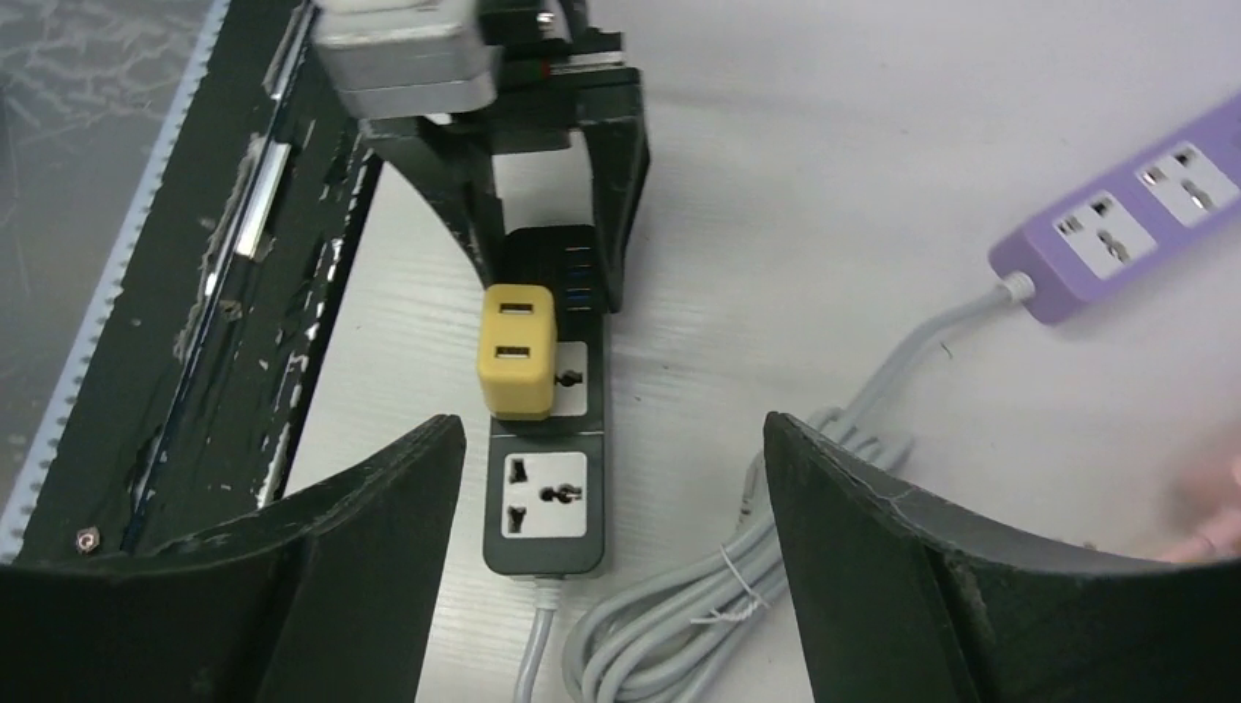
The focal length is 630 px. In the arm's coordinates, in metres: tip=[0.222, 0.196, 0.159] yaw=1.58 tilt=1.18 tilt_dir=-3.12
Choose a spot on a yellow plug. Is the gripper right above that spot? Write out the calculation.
Yellow plug: at (518, 306)
Spot straight below the gripper: (622, 483)
Error right in the picture ≈ -0.037 m
Error up in the picture ≈ 0.058 m
Picture right, in the arm's axes = (cos(yaw), sin(yaw)) = (cos(1.58), sin(1.58)) = (-0.009, 1.000)
Picture up, in the arm's axes = (-sin(yaw), cos(yaw)) = (-1.000, -0.009)
Move = error right × picture right + error up × picture up = -0.037 × (-0.009, 1.000) + 0.058 × (-1.000, -0.009) = (-0.058, -0.038) m
Goal = tip + move = (0.222, 0.196) + (-0.058, -0.038) = (0.164, 0.158) m
Distance to move = √((-0.058)² + (-0.038)²) = 0.069 m
Lined up (within 0.02 m)? 0.069 ≥ 0.02, so no
